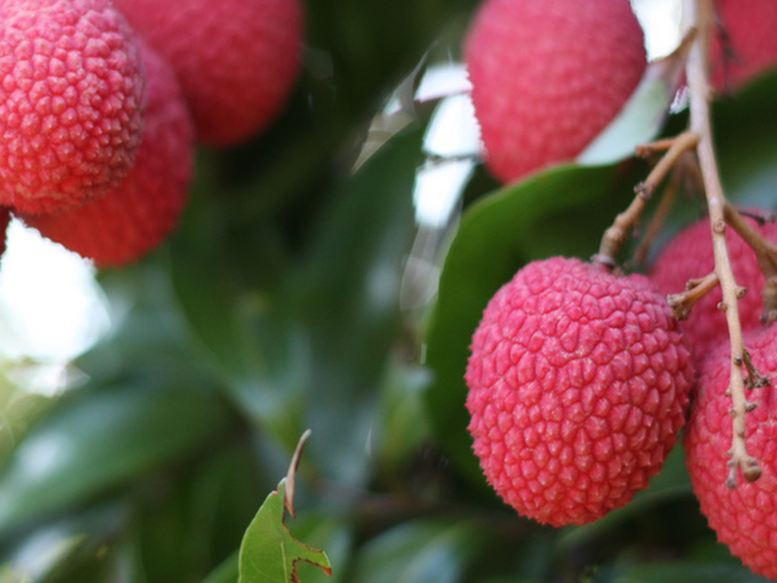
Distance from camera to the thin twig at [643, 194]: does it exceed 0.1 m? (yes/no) yes
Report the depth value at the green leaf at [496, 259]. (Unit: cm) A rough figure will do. 22 cm
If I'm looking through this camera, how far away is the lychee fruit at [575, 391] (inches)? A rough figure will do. 7 in
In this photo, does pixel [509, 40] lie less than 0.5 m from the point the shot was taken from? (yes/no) yes
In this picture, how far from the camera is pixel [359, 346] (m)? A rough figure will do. 0.30 m
